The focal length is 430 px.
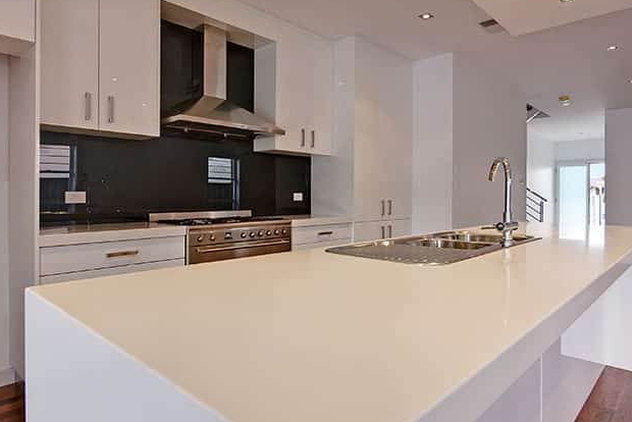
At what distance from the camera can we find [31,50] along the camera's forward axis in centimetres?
216

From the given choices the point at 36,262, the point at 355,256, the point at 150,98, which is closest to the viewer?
the point at 355,256

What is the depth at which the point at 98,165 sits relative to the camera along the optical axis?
2786mm

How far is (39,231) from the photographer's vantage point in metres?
2.15

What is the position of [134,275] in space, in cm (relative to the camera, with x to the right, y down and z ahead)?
(-45, 16, 114)

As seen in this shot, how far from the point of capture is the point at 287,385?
0.47 m

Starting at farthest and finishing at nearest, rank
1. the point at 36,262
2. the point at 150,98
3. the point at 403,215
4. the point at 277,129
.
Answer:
the point at 403,215 > the point at 277,129 > the point at 150,98 > the point at 36,262

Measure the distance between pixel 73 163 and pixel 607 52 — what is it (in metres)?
4.54

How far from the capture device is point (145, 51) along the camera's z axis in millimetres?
2643

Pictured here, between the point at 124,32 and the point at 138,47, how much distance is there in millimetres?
101

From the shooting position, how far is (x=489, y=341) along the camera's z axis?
0.59 metres

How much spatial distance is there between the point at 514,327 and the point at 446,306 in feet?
0.50

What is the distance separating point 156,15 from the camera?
2668 mm

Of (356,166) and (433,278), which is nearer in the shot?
(433,278)

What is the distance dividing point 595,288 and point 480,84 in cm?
394

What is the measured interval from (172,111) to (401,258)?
2.14 meters

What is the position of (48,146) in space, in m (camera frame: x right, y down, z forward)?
(-1.51, -0.37, 2.61)

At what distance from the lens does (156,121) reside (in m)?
2.71

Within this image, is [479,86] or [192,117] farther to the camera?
[479,86]

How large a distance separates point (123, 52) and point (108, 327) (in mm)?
2298

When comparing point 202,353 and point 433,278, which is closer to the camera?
point 202,353

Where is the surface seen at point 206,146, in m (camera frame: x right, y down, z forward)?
(-0.81, -0.49, 3.32)

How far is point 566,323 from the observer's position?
0.79 metres
